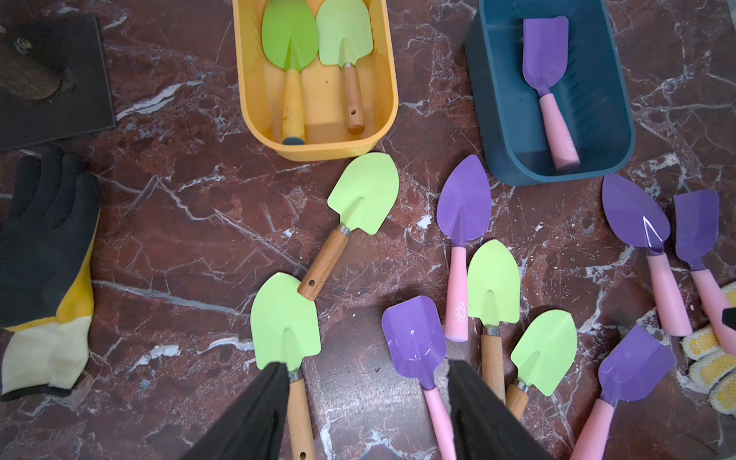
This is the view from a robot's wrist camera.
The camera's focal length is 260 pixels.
> Measuring each object's horizontal distance from the right edge of the image, which is farther, the purple shovel near column 466, row 202 or the purple-bladed shovel near column 640, row 361?
the purple shovel
> Drawing a vertical divider line midway between the purple shovel near column 466, row 202 and the purple-bladed shovel near column 640, row 361, which side of it is the purple-bladed shovel near column 640, row 361 on, right or left?
right
